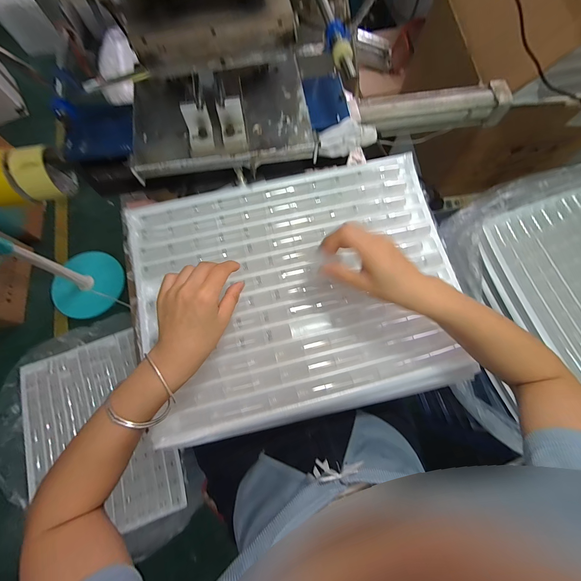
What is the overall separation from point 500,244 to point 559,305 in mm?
147

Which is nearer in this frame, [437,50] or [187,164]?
[187,164]

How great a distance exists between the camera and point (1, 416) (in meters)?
0.69

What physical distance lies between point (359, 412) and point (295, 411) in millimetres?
168

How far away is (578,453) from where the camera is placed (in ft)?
0.73

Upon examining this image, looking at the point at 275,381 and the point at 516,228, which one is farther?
the point at 516,228

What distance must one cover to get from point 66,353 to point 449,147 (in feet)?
3.80

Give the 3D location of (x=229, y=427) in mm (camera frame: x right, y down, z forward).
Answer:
(-77, 173, 349)

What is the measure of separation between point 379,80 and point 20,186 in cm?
119.5

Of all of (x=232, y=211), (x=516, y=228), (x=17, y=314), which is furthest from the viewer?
(x=17, y=314)

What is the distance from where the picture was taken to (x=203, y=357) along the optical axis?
0.907 ft

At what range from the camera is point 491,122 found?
1.677 ft

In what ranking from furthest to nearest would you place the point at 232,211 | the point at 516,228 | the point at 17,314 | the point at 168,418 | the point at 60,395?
the point at 17,314
the point at 60,395
the point at 516,228
the point at 232,211
the point at 168,418

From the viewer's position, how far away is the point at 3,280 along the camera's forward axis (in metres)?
1.02

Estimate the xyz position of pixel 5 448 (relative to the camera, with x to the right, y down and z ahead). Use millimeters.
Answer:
(-701, 389, 679)

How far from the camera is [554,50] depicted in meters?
0.55

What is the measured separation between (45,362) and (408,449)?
0.89m

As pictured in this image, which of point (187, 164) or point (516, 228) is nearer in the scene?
point (187, 164)

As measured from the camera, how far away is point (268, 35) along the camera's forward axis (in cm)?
31.2

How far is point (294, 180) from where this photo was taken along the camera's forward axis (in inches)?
17.65

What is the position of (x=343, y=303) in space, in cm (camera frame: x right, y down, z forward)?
(7.5, 1.9, 39.3)

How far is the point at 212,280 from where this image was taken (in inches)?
11.17

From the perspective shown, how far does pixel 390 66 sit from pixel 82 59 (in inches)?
42.66
